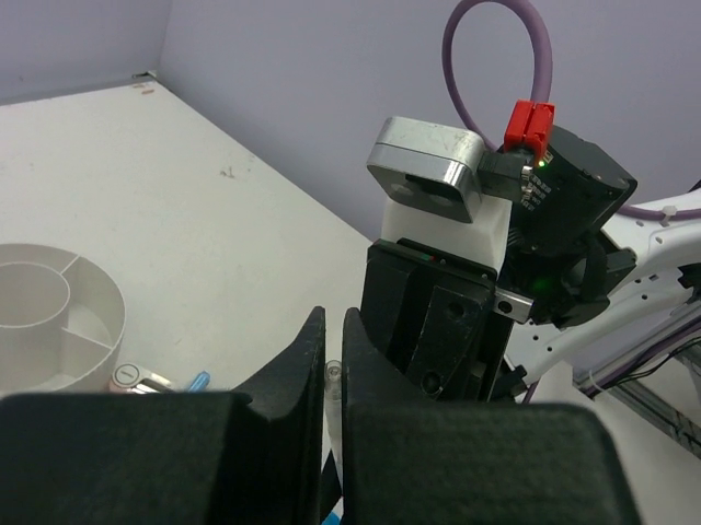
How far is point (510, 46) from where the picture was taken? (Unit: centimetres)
60.4cm
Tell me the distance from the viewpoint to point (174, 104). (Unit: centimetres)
79.3cm
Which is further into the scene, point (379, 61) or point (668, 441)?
Point (668, 441)
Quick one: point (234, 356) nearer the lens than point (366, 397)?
No
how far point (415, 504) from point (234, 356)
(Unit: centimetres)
50.2cm
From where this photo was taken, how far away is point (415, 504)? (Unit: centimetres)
2.9cm
